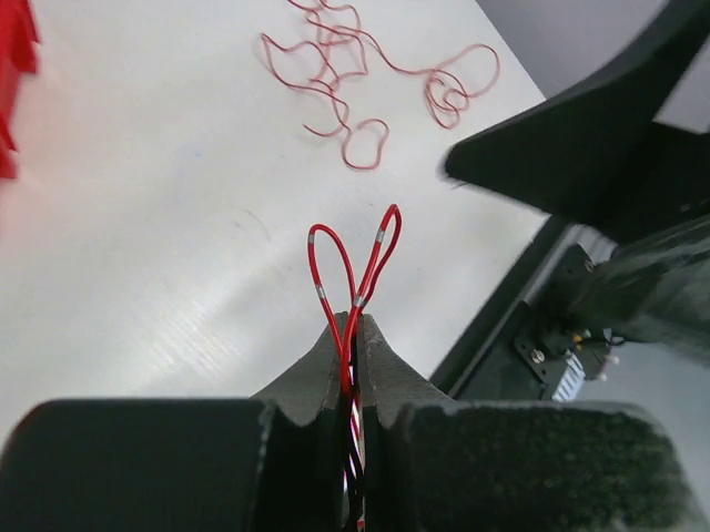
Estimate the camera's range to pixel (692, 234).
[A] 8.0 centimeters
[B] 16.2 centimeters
B
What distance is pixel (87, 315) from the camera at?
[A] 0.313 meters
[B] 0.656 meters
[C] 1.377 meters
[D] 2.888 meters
A
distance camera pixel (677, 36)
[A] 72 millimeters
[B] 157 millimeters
B
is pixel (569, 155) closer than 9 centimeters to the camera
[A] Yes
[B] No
B
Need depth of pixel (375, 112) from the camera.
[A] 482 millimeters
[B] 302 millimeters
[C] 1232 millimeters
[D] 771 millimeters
A
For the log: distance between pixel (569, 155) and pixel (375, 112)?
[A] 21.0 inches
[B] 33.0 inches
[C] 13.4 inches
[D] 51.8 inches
C
